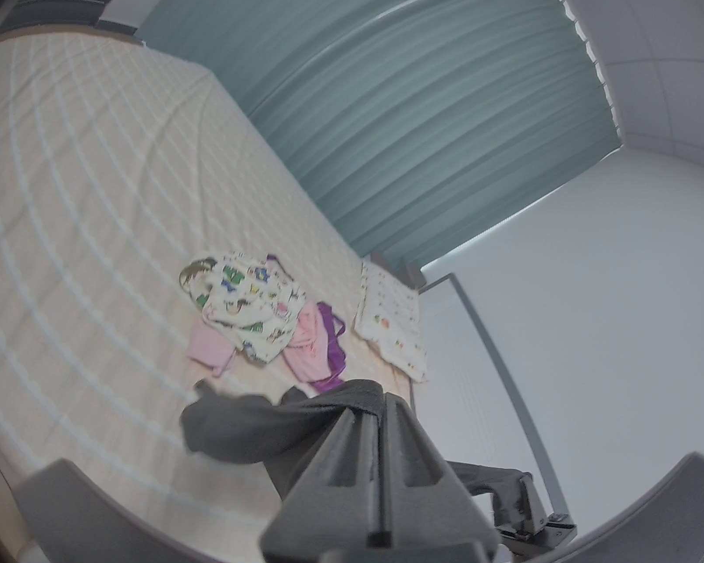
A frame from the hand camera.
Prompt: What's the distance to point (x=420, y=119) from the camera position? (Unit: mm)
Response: 1252 mm

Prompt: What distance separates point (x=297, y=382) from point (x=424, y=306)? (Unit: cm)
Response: 103.1 cm

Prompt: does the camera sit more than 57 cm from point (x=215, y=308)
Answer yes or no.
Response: No

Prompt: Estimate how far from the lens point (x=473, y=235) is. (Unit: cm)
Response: 164.6 cm

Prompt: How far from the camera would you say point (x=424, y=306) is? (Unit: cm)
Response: 137.6 cm

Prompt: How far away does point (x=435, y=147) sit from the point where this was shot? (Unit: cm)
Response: 133.7 cm

